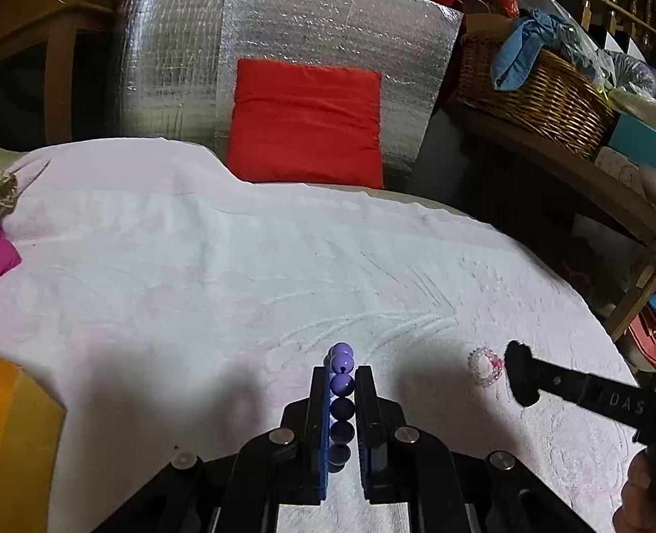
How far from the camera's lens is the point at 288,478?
6.2 centimetres

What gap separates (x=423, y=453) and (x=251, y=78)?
2.874 feet

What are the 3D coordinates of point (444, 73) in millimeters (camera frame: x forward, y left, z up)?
(804, -358, 622)

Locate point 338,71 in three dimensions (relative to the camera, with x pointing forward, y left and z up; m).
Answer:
(0.757, -0.026, 0.553)

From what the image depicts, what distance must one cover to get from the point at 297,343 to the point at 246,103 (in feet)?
2.223

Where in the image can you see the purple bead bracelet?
(341,394)

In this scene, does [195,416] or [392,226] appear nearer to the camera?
[195,416]

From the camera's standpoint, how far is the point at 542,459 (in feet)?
0.636

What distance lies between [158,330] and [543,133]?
0.804m

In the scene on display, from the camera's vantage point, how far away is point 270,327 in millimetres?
276

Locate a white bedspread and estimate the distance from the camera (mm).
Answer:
(185,262), 332 mm

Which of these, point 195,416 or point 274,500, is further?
point 195,416

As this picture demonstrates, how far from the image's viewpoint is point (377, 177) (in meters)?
0.792

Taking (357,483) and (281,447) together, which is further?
(357,483)

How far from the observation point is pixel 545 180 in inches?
31.42

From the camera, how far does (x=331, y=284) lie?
1.135ft

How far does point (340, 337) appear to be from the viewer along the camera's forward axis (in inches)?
10.97

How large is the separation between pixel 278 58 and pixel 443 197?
761mm

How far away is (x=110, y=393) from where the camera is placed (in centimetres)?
18.5
